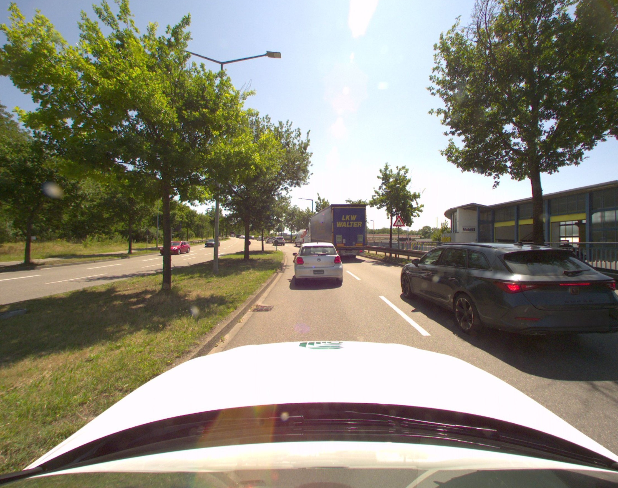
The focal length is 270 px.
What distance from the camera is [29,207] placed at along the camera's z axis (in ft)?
59.6

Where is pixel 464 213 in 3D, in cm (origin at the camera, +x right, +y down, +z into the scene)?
(1797, -343, 3038)

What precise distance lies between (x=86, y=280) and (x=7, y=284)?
259 cm

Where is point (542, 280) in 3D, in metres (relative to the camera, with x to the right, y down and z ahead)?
(2.92, 0.44, 3.27)

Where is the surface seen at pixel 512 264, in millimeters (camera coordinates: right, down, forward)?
(2844, 276, 3651)

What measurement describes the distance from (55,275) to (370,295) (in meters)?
15.5

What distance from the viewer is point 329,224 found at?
20.2 metres

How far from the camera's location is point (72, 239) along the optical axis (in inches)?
1398

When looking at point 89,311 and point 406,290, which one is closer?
point 89,311

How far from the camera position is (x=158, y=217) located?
1497 inches

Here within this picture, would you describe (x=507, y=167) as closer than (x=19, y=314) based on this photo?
No

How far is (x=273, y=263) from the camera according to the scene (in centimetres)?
1579

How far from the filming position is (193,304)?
6.14 metres

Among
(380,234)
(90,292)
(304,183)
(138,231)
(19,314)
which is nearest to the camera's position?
(19,314)

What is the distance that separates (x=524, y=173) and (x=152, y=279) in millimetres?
13085

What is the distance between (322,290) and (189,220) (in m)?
48.1

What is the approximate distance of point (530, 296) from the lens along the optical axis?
131 inches

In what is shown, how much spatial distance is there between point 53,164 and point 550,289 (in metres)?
10.1

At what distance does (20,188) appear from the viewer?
16223mm

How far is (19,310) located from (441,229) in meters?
53.3

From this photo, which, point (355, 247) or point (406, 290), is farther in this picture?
point (355, 247)

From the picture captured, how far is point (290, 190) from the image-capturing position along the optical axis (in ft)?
67.8

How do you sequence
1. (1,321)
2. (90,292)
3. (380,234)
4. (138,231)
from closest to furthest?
(1,321) < (90,292) < (138,231) < (380,234)
